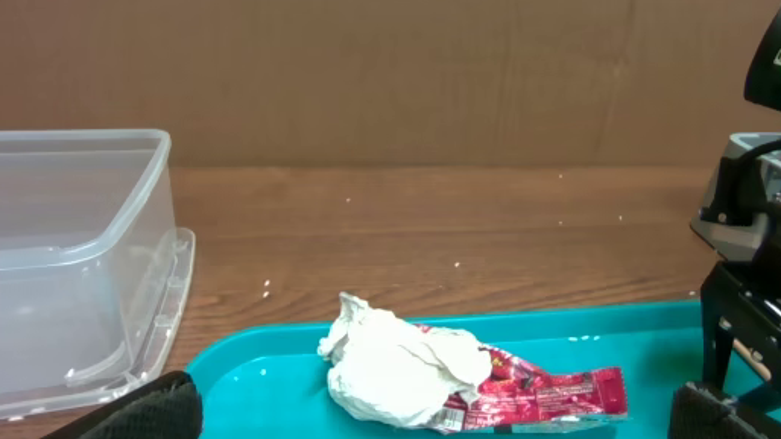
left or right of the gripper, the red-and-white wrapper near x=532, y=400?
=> Right.
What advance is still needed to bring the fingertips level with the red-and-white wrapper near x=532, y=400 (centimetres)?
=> 13.7 centimetres.
